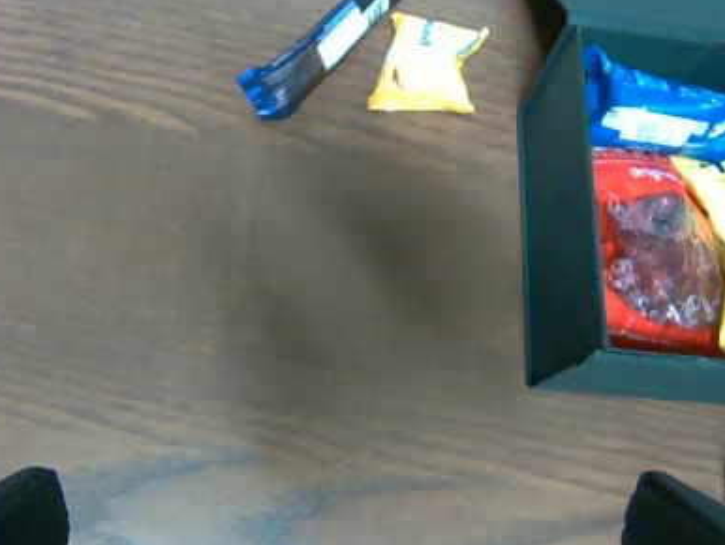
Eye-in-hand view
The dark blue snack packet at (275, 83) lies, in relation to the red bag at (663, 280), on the left side of it in the image.
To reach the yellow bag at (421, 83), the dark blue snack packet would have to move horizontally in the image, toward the right.
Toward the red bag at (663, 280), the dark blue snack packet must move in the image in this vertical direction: down.
